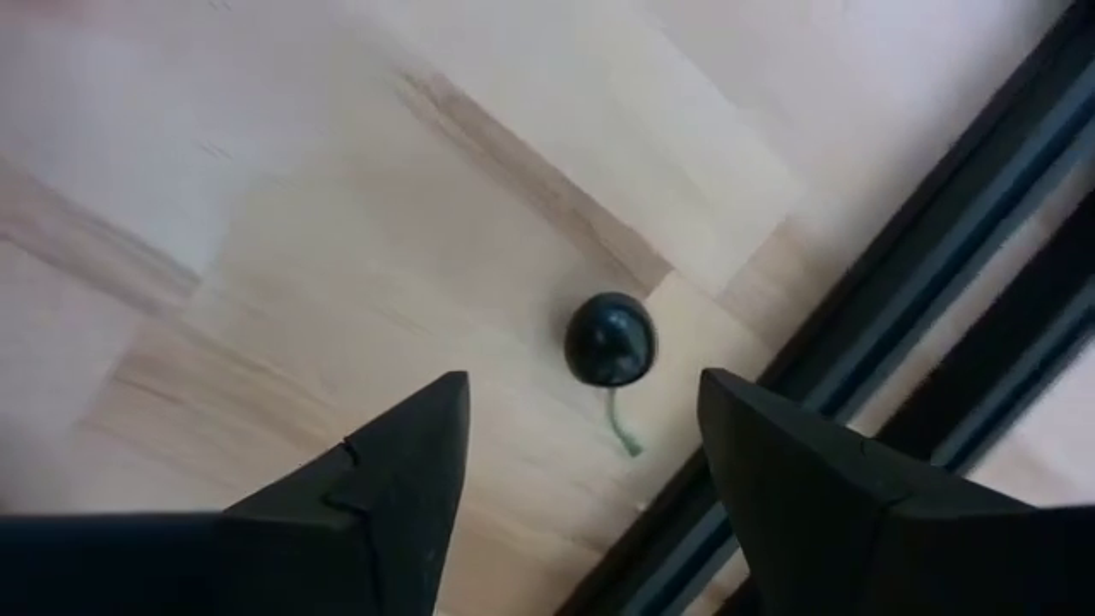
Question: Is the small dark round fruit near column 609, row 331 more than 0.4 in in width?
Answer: Yes.

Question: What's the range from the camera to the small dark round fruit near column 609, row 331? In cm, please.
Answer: 14.5

